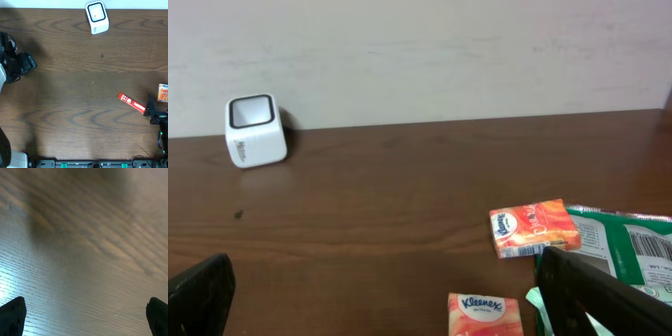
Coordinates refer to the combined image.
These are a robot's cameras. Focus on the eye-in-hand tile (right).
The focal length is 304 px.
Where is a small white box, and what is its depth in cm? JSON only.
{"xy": [256, 131], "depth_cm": 47.8}
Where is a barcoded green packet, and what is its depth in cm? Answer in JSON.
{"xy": [635, 244], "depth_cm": 29.1}
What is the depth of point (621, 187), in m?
0.395
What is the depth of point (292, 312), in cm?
27.0
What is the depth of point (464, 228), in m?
0.348
